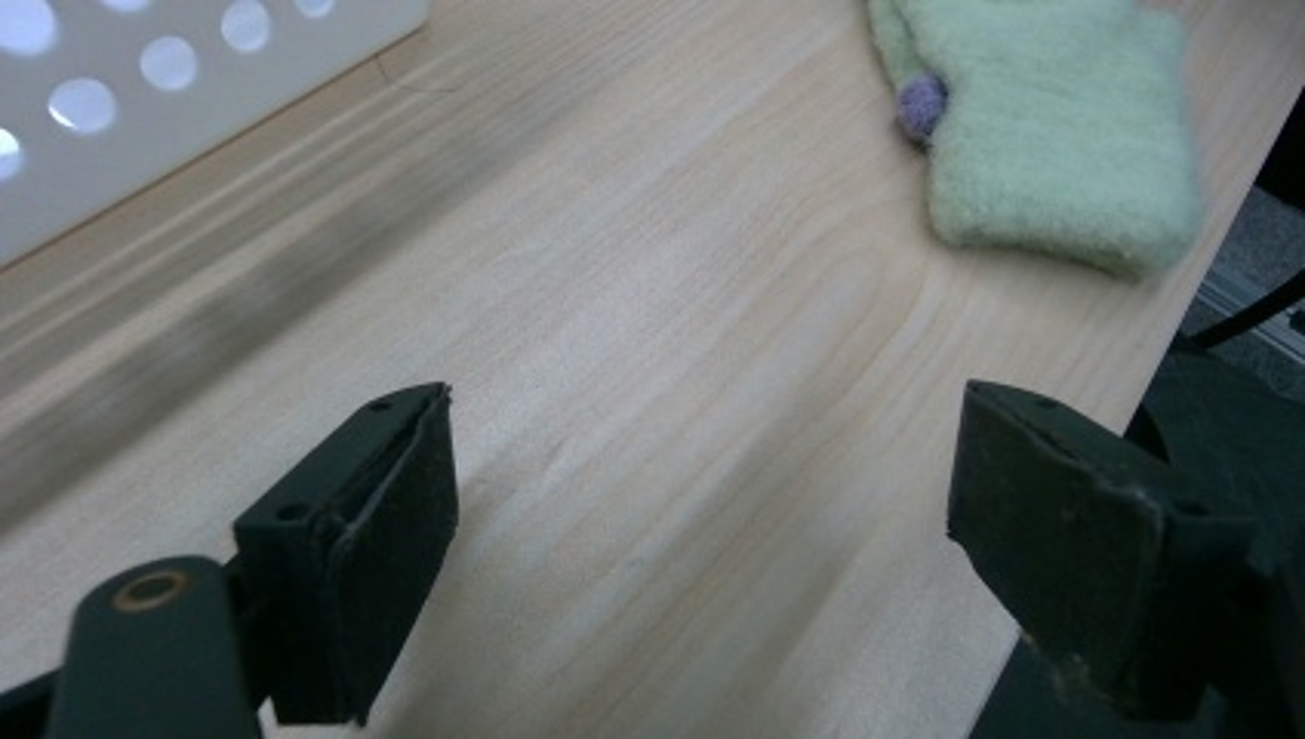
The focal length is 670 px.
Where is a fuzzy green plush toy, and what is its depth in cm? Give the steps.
Location: (1035, 81)
Opposite edges: (912, 137), (1189, 137)
Apparent size = 1189 − 912 = 277 px
True size ≈ 6.5 cm
Distance from the camera = focal length × true size / apparent size = 670 × 6.5 / 277 = 15.7 cm
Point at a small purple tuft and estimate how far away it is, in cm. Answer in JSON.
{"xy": [921, 100], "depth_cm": 15.9}
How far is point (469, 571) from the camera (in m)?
0.102
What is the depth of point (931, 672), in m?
0.105
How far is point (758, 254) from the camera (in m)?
0.140
